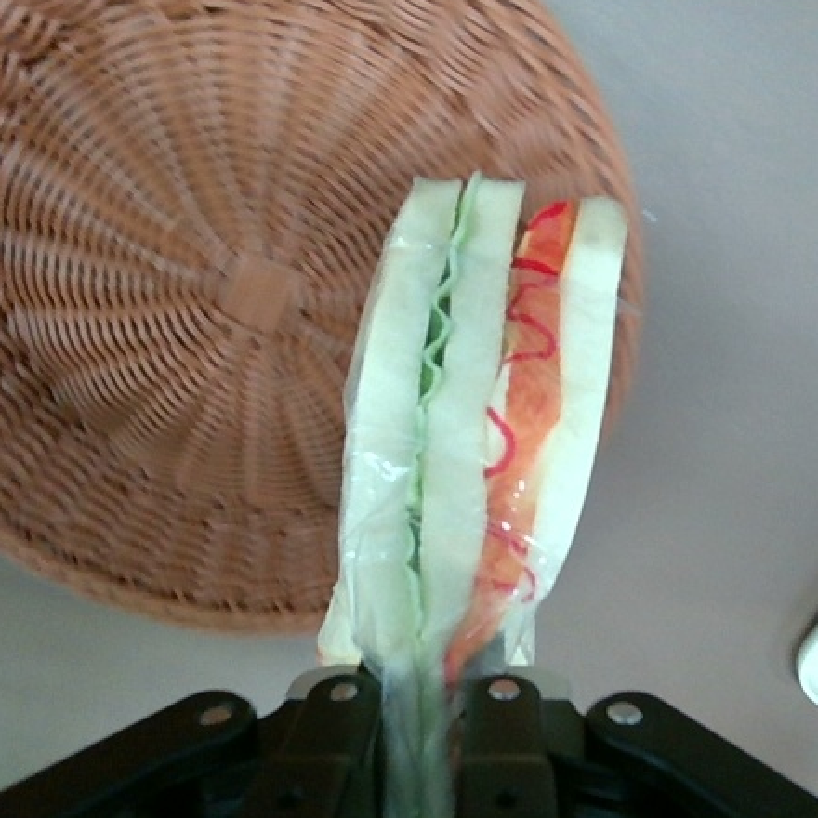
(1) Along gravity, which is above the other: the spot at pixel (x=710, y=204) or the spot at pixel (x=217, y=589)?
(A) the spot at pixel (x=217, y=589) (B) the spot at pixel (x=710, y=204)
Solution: (A)
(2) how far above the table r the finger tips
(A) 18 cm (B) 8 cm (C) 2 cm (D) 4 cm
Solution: (A)
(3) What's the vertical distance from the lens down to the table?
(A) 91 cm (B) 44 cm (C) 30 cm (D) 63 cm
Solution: (C)
